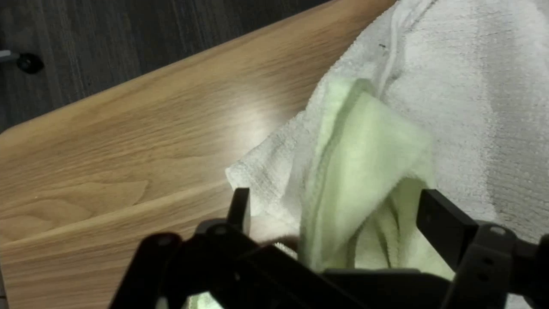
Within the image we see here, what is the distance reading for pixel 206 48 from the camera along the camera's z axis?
101.7cm

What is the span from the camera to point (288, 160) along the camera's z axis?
21.6 centimetres

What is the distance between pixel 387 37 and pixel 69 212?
0.306 m

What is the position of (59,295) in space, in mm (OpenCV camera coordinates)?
(-201, 129, 293)

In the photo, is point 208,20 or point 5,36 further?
point 5,36

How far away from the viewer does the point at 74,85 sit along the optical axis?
3.724 feet

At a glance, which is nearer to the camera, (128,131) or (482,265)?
(482,265)

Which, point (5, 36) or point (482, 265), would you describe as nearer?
point (482, 265)

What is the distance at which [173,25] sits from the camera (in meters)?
1.039

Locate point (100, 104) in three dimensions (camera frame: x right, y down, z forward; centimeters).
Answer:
(-15.8, -4.7, 28.3)

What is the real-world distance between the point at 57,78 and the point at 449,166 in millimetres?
1343

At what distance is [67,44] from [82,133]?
1092mm

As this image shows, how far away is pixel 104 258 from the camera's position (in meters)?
0.282

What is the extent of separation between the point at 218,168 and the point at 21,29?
1.384 m

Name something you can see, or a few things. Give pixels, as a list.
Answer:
- pale-green fabric cloth (373, 137)

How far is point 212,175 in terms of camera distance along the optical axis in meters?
0.259

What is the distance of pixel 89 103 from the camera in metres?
0.286

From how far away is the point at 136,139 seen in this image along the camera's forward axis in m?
0.275
